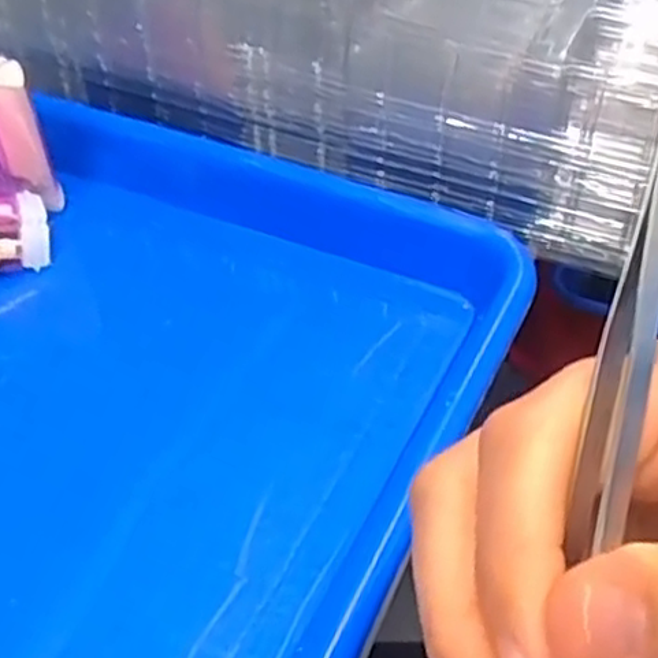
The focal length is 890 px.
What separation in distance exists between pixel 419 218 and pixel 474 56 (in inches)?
2.56

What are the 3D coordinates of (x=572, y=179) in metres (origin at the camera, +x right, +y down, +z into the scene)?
(0.094, -0.058, 0.333)

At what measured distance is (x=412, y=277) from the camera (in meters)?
0.347

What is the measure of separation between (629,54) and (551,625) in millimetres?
292

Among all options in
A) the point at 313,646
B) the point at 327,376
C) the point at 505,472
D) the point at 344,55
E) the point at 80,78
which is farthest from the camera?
the point at 80,78

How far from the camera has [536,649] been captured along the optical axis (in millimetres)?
137

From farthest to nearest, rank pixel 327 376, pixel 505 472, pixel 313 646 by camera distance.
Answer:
pixel 327 376 → pixel 313 646 → pixel 505 472

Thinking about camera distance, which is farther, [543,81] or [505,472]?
[543,81]

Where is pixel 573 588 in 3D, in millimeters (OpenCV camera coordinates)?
(37, 40, 134)

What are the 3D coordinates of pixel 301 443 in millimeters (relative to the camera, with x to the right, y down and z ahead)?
(-8, 37, 295)

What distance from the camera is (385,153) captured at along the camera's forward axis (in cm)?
36.9

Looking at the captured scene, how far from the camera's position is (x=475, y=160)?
350 mm

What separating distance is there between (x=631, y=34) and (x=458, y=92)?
84 mm

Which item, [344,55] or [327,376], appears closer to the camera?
[327,376]

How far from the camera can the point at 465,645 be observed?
0.150 m

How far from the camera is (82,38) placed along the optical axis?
0.407 metres

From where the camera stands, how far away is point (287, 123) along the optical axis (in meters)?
0.385

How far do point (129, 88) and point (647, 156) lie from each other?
234 millimetres

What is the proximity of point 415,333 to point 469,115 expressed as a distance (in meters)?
0.088

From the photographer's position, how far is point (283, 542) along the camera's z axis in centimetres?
27.2

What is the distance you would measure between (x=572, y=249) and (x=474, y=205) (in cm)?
4.5

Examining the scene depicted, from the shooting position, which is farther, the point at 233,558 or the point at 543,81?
the point at 543,81

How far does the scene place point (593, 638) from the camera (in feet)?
0.428
